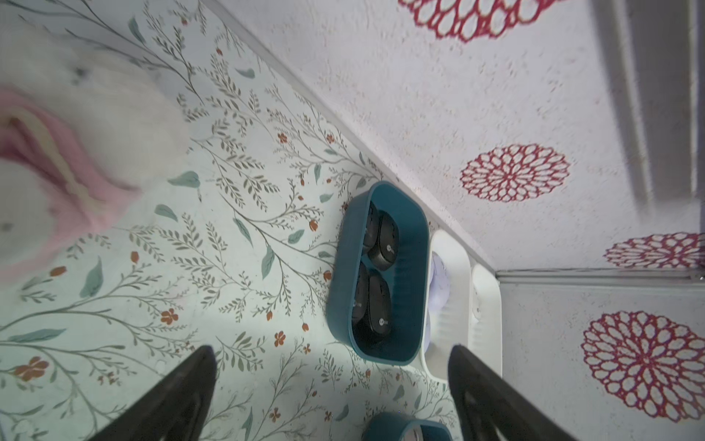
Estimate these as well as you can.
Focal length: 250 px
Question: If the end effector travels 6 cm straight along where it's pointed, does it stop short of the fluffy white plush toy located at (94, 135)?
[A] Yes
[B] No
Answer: A

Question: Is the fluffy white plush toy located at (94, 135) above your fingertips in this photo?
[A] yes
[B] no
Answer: A

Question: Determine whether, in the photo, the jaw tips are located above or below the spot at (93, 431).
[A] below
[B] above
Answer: B

